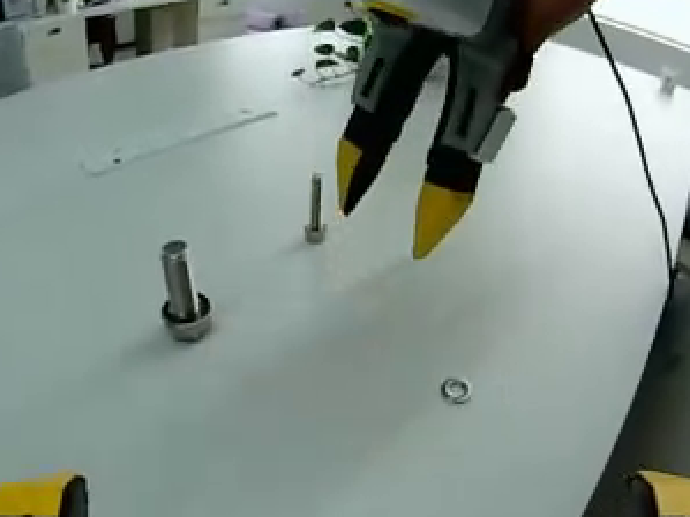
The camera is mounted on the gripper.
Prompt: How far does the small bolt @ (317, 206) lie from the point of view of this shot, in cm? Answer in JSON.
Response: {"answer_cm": 40.5}

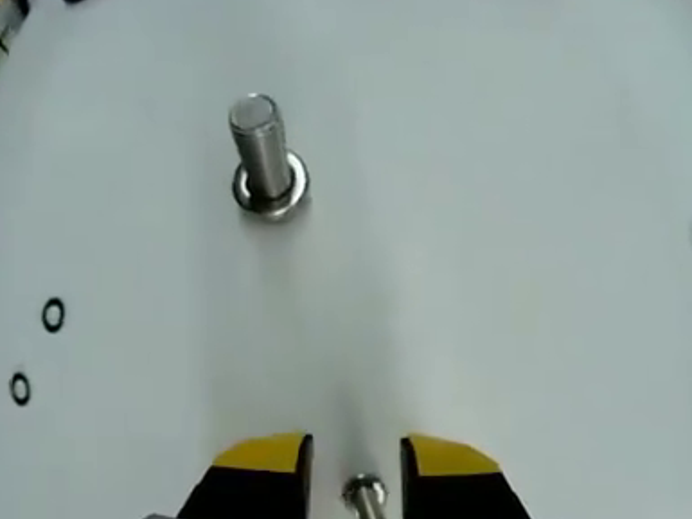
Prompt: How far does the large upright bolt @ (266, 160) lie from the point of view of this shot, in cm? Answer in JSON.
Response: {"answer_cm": 14.3}

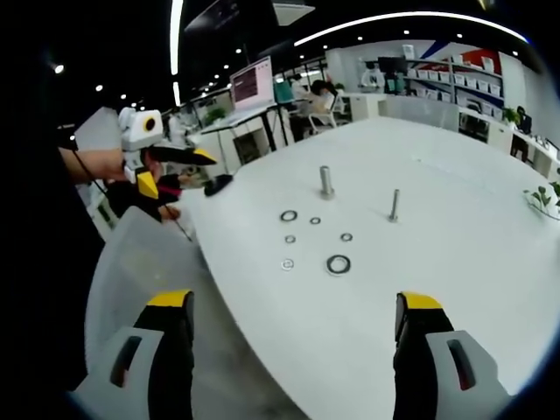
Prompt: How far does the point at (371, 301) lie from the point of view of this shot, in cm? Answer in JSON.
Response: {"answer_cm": 18.9}

